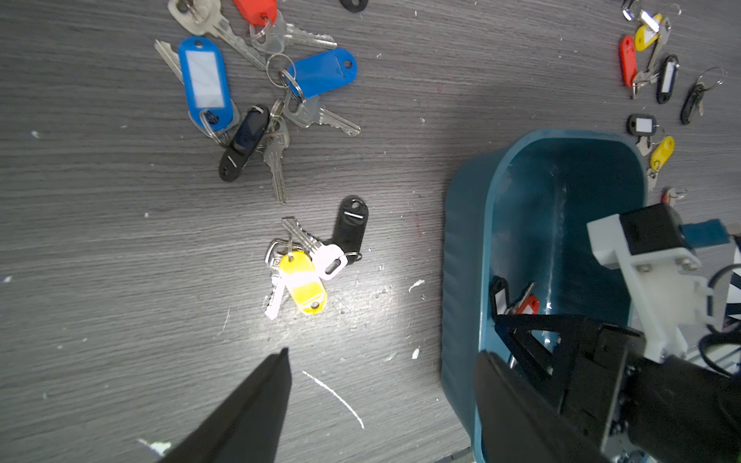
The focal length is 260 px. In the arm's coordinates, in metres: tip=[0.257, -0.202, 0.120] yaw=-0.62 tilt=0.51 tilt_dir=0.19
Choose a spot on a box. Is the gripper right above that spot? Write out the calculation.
Box: at (461, 281)
Going straight down, the gripper lands at: (325, 281)
Gap right in the picture ~ 0.091 m
Gap up in the picture ~ 0.001 m
Picture right, in the arm's axes = (cos(yaw), sin(yaw)) = (cos(-0.62), sin(-0.62)) = (0.814, -0.581)
Picture up, in the arm's axes = (-sin(yaw), cos(yaw)) = (0.581, 0.814)
Move = gap right * picture right + gap up * picture up = 0.091 * (0.814, -0.581) + 0.001 * (0.581, 0.814) = (0.075, -0.052) m
New position = tip + move = (0.257, -0.202) + (0.075, -0.052) = (0.332, -0.254) m
Distance to move = sqrt(0.075**2 + (-0.052)**2) = 0.091 m
Lined up (within 0.02 m)? 0.091 >= 0.02, so no
